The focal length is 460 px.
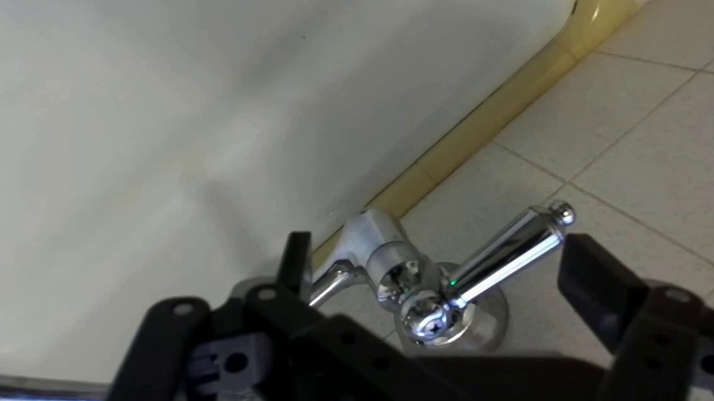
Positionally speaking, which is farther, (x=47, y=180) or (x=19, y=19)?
(x=47, y=180)

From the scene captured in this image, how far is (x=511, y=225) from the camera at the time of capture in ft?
0.629

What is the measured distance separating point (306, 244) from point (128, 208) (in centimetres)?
41.8

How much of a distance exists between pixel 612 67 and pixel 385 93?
216 mm

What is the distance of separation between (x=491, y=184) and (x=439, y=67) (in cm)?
16.0

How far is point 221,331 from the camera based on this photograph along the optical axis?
11.0 centimetres

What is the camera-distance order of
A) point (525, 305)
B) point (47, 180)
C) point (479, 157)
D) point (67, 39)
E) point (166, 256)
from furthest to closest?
point (166, 256), point (47, 180), point (67, 39), point (479, 157), point (525, 305)

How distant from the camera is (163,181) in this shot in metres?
0.493

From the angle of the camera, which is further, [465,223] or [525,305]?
[465,223]

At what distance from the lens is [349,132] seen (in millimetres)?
506

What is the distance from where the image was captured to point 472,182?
36.7 cm

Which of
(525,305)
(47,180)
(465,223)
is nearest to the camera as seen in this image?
(525,305)

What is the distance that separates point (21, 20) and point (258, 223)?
0.286 metres

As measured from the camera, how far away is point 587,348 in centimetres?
23.4

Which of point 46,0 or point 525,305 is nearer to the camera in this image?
point 525,305

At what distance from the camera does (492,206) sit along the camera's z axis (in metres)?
0.336

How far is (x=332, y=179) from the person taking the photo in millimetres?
457

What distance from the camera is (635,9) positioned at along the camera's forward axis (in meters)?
0.377

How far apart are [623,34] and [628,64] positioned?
0.041 metres

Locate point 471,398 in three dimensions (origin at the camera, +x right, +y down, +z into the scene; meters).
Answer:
(0.020, 0.034, 0.080)

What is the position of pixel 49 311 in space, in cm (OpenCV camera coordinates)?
(-34.5, 12.5, 51.3)

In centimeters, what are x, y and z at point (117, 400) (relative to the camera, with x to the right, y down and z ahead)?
(-4.2, 3.5, 8.1)

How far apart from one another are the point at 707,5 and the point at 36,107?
1.839ft
